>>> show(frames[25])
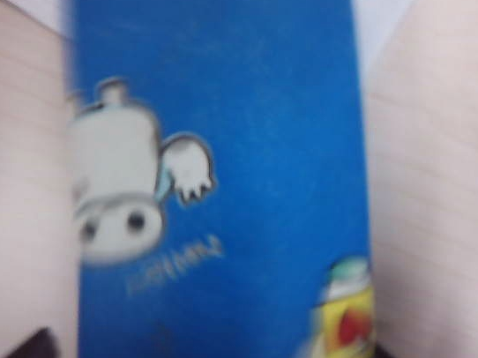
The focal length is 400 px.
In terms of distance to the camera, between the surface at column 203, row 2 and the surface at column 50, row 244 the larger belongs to the surface at column 50, row 244.
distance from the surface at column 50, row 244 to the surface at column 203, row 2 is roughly 8.9cm
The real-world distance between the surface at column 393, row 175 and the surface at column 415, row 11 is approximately 4.7cm.
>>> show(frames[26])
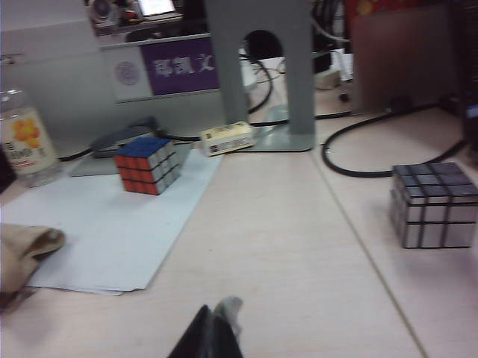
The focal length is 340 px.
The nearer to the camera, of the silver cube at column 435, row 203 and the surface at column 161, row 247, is the silver cube at column 435, row 203.
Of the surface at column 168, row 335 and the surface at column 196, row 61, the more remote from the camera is the surface at column 196, row 61.
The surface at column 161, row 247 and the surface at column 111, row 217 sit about 10.3cm from each other.
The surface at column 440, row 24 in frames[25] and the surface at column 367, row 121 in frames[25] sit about 3.3cm from each other.
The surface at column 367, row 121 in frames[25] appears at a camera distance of 11.4cm.
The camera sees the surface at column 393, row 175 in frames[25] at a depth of 11.0cm.
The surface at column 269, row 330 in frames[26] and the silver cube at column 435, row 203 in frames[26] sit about 16.5cm from each other.
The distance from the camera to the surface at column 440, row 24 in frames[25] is 11.1cm.
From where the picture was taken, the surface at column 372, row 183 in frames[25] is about 11.2cm away.
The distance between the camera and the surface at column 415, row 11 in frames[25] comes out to 11.3cm.
